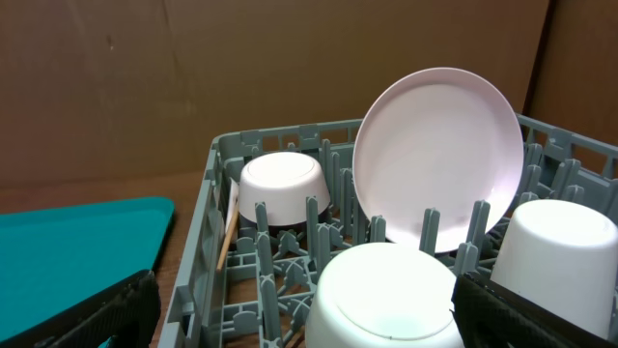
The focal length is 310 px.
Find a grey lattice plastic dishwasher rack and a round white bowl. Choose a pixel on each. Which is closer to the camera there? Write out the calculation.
Grey lattice plastic dishwasher rack: at (207, 322), depth ~ 23.0 cm
Round white bowl: at (282, 177), depth ~ 35.1 cm
Compare the depths: 23.0 < 35.1
Closer: grey lattice plastic dishwasher rack
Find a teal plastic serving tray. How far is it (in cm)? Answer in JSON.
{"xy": [73, 247], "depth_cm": 41.8}
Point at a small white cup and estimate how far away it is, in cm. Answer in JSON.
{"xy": [556, 262], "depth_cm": 20.2}
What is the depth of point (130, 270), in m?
0.371
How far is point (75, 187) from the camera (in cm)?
59.3
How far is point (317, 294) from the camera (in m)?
0.204
